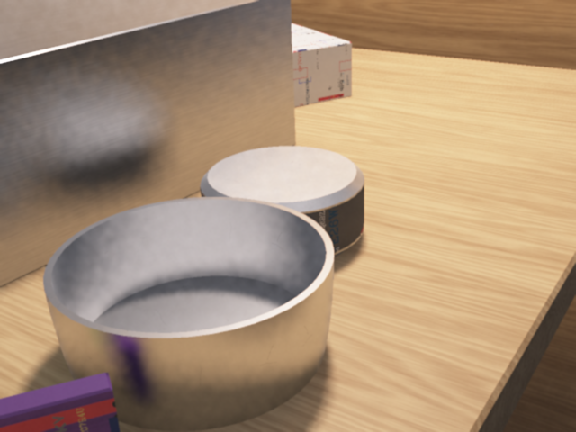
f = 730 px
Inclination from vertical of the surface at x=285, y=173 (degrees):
90
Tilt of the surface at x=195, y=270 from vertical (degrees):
9
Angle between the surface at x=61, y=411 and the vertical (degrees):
0
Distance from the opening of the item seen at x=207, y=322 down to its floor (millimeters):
38
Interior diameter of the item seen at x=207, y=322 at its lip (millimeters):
105
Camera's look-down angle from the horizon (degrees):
25
